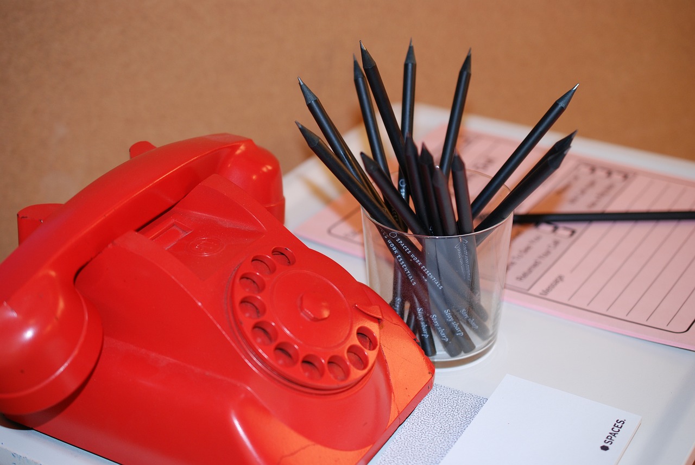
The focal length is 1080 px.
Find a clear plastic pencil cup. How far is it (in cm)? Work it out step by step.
Position in the image: (443, 282)
Edges: (364, 210), (481, 355)
Size in the image = √((481 - 364)² + (355 - 210)²) = 186 px
True size ≈ 10.1 cm
Distance = focal length × true size / size in the image = 1080 × 10.1 / 186 = 58.6 cm
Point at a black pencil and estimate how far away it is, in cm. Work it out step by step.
Position in the image: (386, 113)
Edges: (360, 41), (408, 196)
Size in the image = √((408 - 360)² + (196 - 41)²) = 162 px
True size ≈ 8.7 cm
Distance = focal length × true size / size in the image = 1080 × 8.7 / 162 = 58.0 cm
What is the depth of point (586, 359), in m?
0.61
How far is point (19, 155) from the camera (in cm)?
65.7
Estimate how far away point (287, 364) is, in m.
0.51
